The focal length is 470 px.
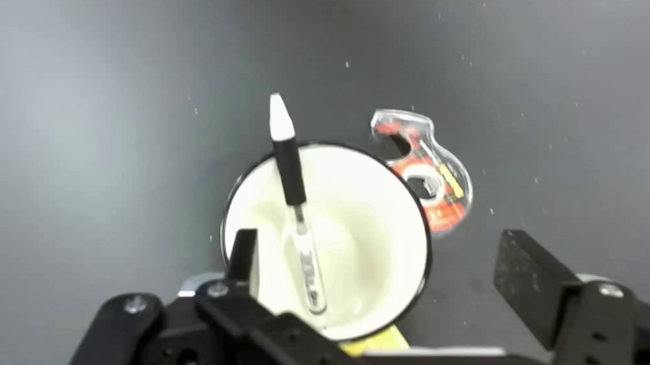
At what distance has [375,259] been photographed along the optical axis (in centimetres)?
20.9

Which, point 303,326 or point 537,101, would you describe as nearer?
point 303,326

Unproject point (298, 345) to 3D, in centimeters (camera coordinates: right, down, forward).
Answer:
(-0.5, 3.1, 8.8)

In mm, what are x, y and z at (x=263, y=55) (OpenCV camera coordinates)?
(-47, -95, 352)

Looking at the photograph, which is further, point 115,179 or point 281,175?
point 115,179

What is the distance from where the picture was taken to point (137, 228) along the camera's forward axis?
0.278 metres

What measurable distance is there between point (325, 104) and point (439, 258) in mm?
132

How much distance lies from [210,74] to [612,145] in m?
0.303

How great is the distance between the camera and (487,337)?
28.7cm

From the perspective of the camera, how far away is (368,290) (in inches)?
8.06

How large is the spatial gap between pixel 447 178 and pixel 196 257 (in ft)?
0.549

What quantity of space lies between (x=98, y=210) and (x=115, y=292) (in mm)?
53

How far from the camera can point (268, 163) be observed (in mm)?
211

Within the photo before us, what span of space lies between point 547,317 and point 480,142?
231mm

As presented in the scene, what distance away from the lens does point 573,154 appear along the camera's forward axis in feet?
1.181

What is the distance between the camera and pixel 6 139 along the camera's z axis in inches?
11.34

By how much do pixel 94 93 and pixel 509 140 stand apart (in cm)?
29.6

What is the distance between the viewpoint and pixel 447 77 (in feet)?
1.224

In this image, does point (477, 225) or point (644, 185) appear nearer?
point (477, 225)

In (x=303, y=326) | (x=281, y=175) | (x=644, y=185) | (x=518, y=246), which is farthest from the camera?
(x=644, y=185)

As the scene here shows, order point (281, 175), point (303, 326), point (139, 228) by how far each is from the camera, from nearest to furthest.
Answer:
point (303, 326), point (281, 175), point (139, 228)

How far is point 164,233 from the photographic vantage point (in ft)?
0.917

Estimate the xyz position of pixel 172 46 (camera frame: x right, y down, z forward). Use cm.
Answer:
(-11.2, -10.0, 34.2)
